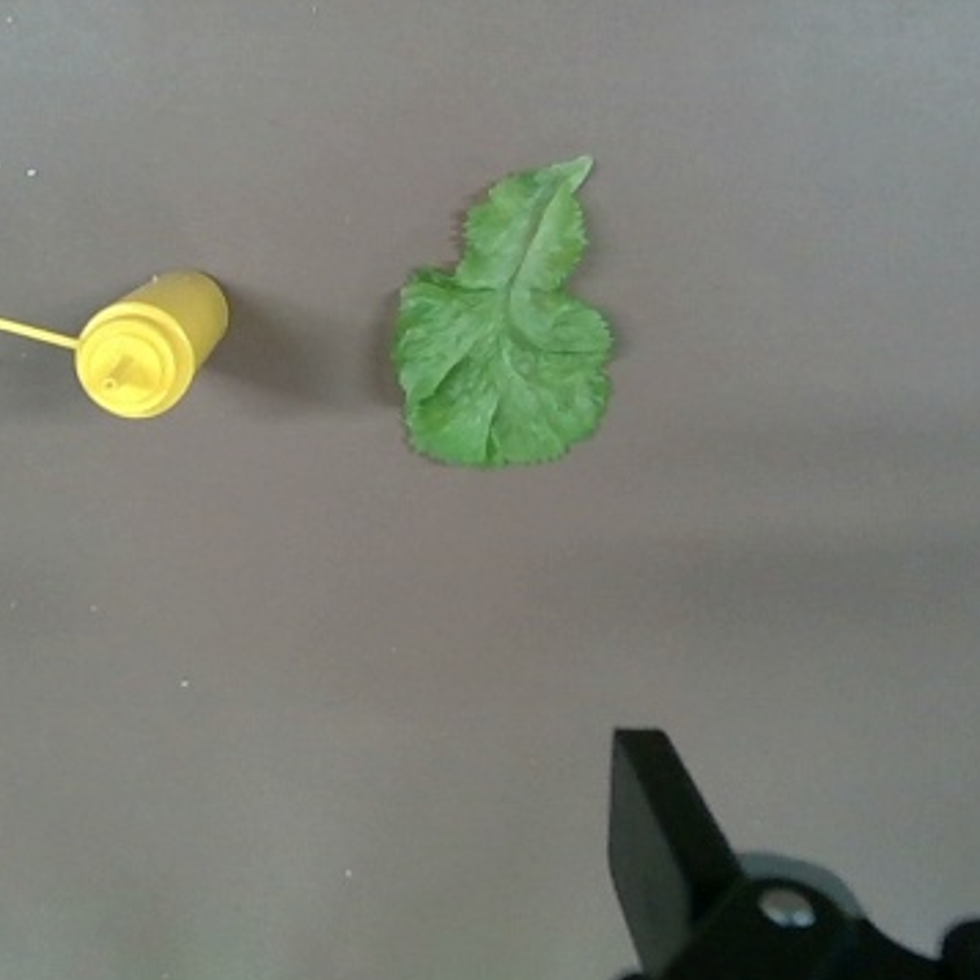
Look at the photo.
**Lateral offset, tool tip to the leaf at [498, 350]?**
Close to 3.0 inches to the right.

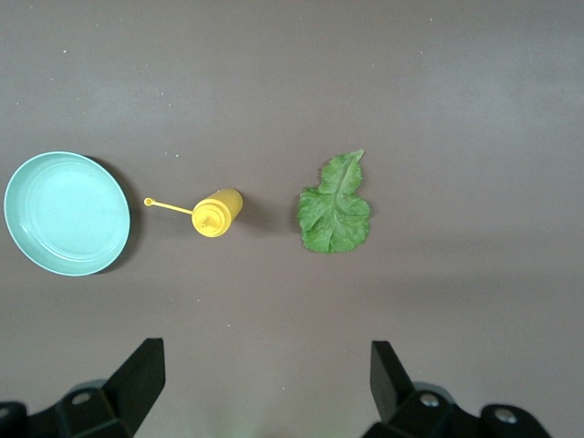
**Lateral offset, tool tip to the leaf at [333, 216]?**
Close to 3.0 inches to the right.

